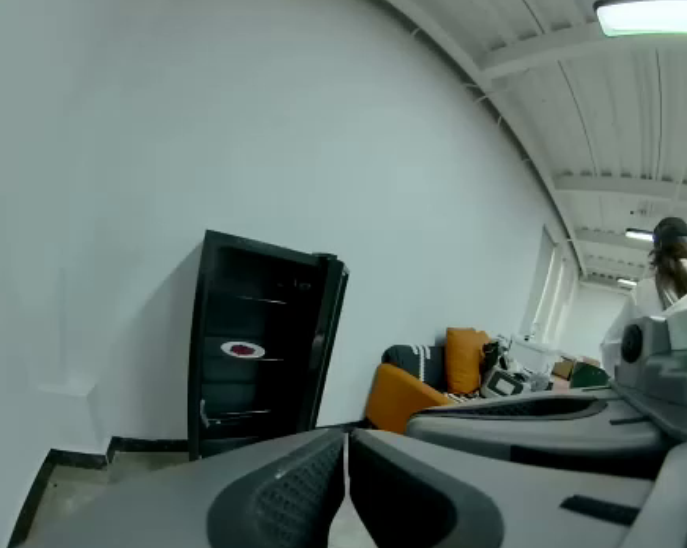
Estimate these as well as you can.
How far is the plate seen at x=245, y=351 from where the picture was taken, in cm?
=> 80 cm.
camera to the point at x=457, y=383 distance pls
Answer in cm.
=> 157 cm or so.
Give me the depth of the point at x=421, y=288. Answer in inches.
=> It's 63 in away.
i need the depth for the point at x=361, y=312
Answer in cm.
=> The depth is 135 cm.
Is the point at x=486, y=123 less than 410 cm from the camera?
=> Yes
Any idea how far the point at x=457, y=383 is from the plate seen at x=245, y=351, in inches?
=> About 61 in apart.
